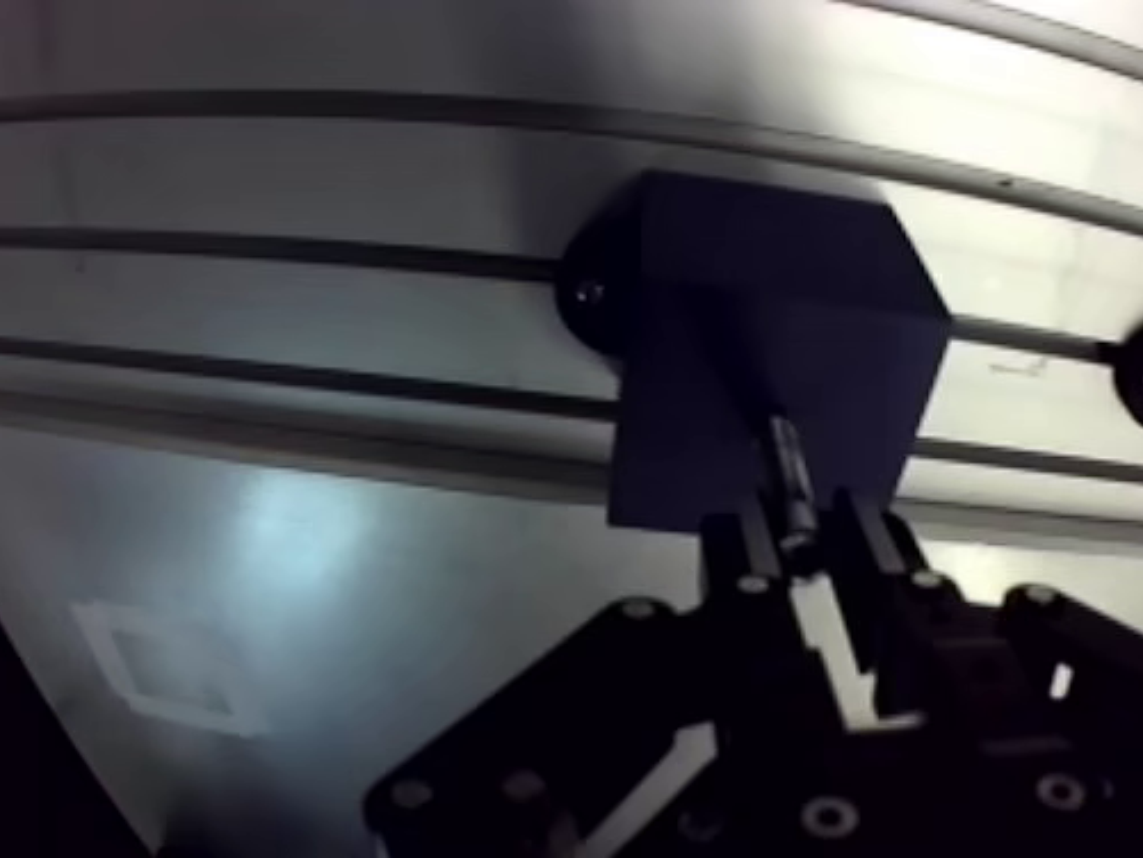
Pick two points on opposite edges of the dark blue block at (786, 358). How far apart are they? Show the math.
Real span ≈ 7.4 cm
Edges: (625, 349), (937, 367)
Apparent span = √((937 - 625)² + (367 - 349)²) = 313 px
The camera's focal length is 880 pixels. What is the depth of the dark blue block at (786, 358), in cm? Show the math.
Distance = focal length · real span / apparent span = 880 · 7.4 / 313 = 20.8 cm
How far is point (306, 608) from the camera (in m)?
0.350
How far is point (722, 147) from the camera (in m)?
0.242
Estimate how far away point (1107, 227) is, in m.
0.248
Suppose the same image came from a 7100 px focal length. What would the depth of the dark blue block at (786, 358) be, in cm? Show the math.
Distance = focal length · real span / apparent span = 7100 · 7.4 / 313 = 167.9 cm
